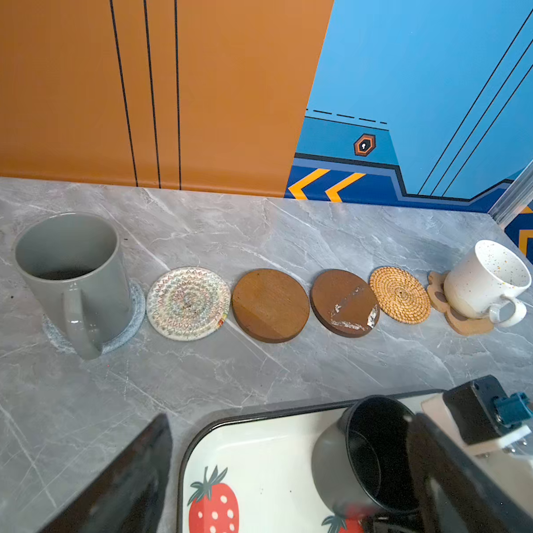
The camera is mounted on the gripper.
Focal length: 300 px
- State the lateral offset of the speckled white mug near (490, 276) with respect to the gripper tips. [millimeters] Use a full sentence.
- The TCP must translate sideways to align with the speckled white mug near (490, 276), by 293mm to the right.
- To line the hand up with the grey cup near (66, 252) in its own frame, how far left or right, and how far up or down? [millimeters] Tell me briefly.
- Go 224mm to the left and 41mm down.
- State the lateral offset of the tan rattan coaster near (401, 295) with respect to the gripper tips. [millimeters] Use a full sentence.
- The TCP must translate sideways to align with the tan rattan coaster near (401, 295), by 188mm to the right.
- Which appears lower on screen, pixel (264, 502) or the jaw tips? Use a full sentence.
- In the camera image, pixel (264, 502) appears lower than the jaw tips.
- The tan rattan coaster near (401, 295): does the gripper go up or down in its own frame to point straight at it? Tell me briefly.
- It's down in the gripper's frame.
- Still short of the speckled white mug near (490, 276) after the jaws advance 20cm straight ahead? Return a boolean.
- true
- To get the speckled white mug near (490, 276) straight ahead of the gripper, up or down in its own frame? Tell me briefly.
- Move down.
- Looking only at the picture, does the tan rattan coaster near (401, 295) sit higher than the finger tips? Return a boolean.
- True.
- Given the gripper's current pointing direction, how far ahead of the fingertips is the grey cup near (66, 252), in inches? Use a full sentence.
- The along-axis distance from the fingertips to the grey cup near (66, 252) works out to 8.5in.
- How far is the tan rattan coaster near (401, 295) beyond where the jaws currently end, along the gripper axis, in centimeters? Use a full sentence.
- The tan rattan coaster near (401, 295) lies ahead of the gripper tips, along the gripper axis, by 35.8cm.
